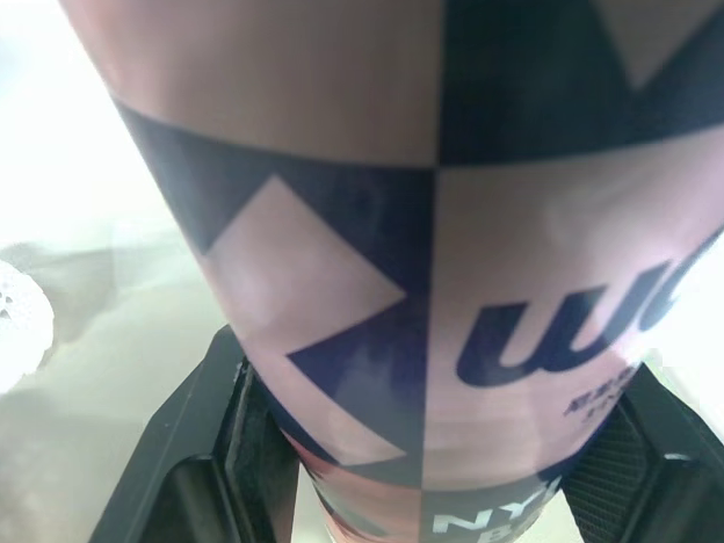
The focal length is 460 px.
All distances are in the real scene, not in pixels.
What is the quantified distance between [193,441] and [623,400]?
5.8 centimetres

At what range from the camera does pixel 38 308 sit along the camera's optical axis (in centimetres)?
18.7

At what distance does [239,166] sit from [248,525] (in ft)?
0.157

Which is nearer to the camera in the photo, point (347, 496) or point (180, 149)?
point (180, 149)

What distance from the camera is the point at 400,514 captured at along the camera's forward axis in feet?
0.203

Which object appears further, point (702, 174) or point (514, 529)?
point (514, 529)

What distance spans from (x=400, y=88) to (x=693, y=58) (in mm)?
20

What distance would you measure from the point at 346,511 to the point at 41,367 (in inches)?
6.92

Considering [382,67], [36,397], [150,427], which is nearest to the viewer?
[382,67]

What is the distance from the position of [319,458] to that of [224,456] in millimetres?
13

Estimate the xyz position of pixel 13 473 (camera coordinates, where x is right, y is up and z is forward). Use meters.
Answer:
(-0.113, -0.065, 0.146)

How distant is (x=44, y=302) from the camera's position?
189 millimetres

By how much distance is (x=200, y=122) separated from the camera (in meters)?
0.038

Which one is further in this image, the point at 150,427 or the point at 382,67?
the point at 150,427

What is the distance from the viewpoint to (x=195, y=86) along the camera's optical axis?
0.036 metres

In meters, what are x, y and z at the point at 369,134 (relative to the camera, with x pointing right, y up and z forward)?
(0.001, 0.010, 0.033)

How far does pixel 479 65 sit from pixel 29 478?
18.2cm

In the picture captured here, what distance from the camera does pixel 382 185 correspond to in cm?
3.6

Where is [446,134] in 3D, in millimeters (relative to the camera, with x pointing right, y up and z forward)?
(6, 10, 33)

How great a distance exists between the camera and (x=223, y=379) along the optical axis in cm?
6.4

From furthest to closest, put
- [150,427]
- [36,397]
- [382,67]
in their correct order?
[36,397] > [150,427] > [382,67]

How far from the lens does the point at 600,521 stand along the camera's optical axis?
0.064m

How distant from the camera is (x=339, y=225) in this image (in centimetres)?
3.9
